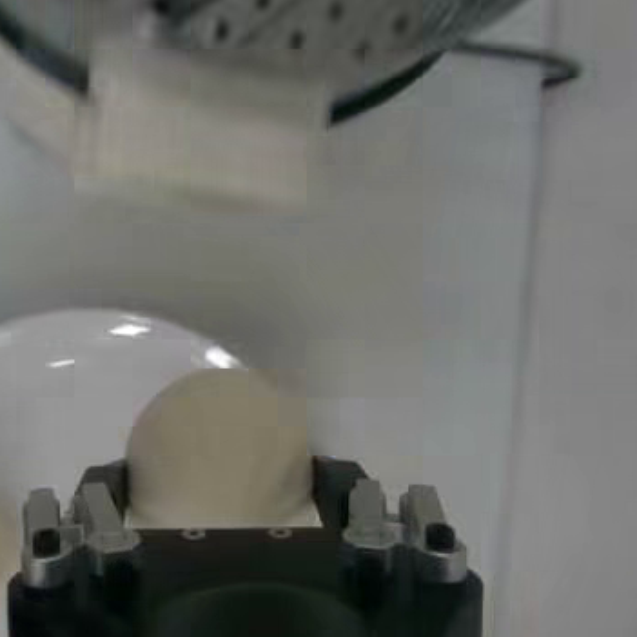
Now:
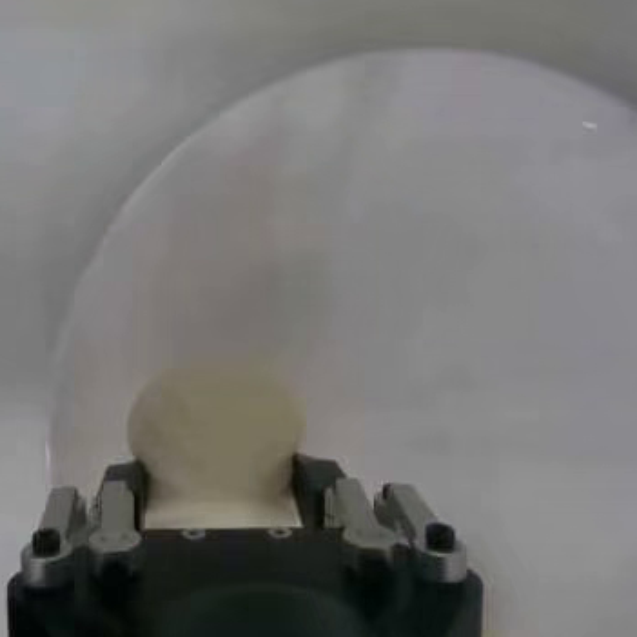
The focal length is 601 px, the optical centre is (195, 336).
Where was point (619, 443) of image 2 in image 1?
hidden
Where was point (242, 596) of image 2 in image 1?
on the gripper
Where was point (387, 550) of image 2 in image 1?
on the gripper
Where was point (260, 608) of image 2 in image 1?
on the gripper
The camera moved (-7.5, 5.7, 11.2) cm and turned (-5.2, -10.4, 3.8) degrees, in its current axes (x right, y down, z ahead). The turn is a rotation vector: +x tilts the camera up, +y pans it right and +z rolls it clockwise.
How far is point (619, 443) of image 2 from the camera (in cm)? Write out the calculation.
Same point in image 1: hidden, so can't triangulate
Estimated depth ~ 26.2 cm
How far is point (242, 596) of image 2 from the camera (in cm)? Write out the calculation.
Same point in image 1: it moves with the camera, so can't triangulate
Estimated depth ~ 13.6 cm
